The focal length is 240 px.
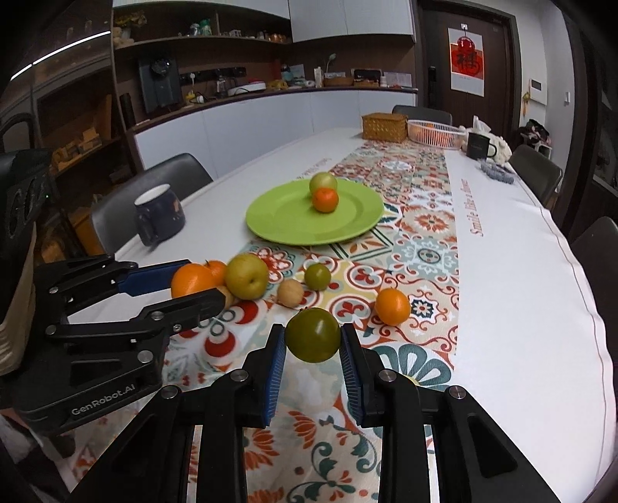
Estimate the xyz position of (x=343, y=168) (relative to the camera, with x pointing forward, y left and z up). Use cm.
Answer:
(56.0, -7.7, 24.4)

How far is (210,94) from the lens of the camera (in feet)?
4.157

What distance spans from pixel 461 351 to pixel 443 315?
4.4 centimetres

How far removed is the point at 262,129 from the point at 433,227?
1.406m

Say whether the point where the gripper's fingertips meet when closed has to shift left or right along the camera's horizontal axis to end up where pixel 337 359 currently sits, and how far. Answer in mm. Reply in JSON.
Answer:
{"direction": "right", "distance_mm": 20}

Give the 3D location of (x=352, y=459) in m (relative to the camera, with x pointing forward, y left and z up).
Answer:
(0.130, -0.029, -0.141)

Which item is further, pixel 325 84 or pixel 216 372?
pixel 325 84

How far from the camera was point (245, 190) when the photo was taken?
0.510 metres

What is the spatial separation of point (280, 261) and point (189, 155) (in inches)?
20.76

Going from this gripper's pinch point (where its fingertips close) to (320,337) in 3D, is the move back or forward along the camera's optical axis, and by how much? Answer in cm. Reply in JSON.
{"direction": "back", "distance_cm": 2.3}

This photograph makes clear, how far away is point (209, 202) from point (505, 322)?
1.865 feet

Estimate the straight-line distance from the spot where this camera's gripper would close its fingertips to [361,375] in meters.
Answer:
0.056

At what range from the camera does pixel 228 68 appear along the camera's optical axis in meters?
1.285

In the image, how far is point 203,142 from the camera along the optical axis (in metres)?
1.010

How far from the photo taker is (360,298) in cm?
24.9

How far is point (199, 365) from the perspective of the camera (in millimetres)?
200

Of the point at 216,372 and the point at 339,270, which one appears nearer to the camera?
the point at 216,372

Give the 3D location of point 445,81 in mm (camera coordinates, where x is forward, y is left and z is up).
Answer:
(1426, -1223, 1698)

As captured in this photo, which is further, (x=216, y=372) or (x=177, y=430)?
(x=216, y=372)

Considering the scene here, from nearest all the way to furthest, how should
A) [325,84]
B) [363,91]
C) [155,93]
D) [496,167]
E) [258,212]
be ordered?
[258,212] → [496,167] → [155,93] → [363,91] → [325,84]

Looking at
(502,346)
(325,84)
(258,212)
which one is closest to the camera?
(502,346)

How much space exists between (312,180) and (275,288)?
0.218 m

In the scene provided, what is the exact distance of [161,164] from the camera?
52.1 centimetres

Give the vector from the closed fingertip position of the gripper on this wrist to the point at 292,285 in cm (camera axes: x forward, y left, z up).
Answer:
(11.0, 2.1, 1.7)

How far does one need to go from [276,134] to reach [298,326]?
169.1 cm

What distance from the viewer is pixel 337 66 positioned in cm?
162.6

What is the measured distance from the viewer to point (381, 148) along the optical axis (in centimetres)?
70.7
